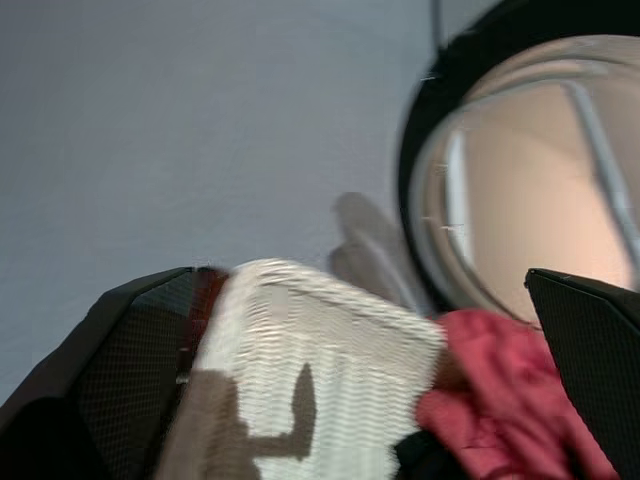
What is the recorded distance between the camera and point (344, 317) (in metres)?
0.307

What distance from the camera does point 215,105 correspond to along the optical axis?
0.906 m

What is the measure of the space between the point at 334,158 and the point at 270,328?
690 millimetres

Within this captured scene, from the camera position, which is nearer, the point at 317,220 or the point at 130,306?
the point at 130,306

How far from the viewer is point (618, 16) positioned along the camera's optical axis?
299mm

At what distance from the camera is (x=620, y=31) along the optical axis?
0.300 metres

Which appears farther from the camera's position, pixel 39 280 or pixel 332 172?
pixel 332 172

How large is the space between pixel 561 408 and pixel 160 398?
299mm

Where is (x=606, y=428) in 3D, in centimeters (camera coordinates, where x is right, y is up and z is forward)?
(5.8, -3.8, 7.7)

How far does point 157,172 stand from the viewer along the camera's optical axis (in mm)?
767

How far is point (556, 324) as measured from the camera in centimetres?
9.4

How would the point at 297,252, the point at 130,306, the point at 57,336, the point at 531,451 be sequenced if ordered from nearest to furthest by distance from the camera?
1. the point at 130,306
2. the point at 531,451
3. the point at 57,336
4. the point at 297,252

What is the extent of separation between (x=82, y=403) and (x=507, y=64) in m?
0.423

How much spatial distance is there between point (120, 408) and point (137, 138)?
32.74 inches

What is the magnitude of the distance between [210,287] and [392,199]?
2.263 feet

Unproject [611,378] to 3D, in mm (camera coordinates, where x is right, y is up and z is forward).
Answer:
(58, -27, 76)

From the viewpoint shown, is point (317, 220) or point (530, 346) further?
point (317, 220)

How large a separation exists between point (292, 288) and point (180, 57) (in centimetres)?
88.3

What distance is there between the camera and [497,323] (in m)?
0.331

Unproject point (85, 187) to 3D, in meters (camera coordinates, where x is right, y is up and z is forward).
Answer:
(-0.427, 0.098, 0.704)

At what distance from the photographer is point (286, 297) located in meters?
0.294

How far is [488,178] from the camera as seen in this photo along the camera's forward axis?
382mm

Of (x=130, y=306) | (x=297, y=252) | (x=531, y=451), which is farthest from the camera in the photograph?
(x=297, y=252)
